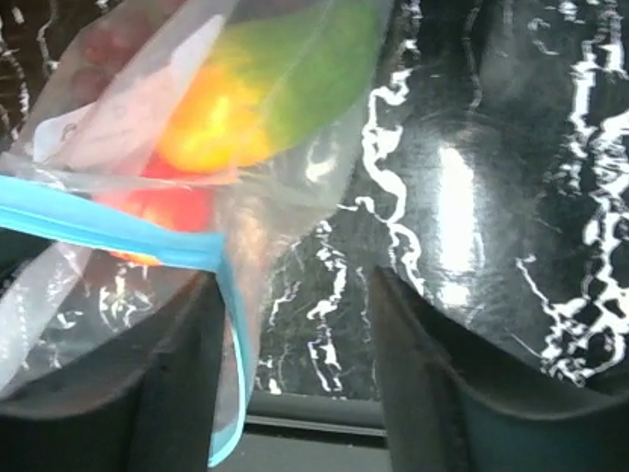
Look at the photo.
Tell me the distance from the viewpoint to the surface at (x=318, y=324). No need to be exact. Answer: 0.44 metres
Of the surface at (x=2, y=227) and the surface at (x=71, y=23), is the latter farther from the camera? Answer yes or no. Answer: yes
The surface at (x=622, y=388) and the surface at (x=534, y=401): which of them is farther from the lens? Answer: the surface at (x=622, y=388)
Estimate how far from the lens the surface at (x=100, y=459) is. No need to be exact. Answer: 0.06 metres
